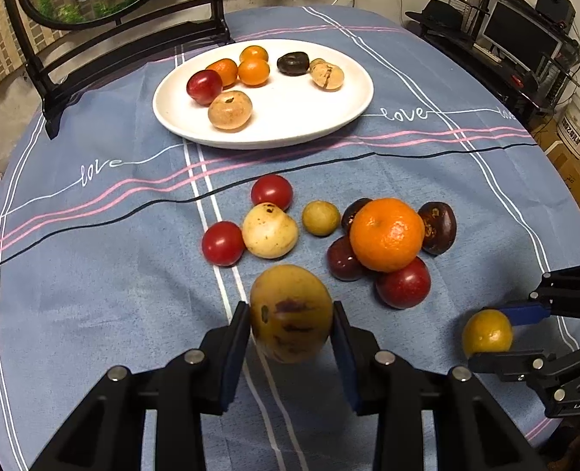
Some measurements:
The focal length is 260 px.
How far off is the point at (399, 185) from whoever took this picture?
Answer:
0.221 m.
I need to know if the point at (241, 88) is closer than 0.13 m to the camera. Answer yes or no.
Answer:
No.
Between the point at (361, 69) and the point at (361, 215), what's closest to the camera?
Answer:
The point at (361, 215).
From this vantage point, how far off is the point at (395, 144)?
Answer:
0.250 m.
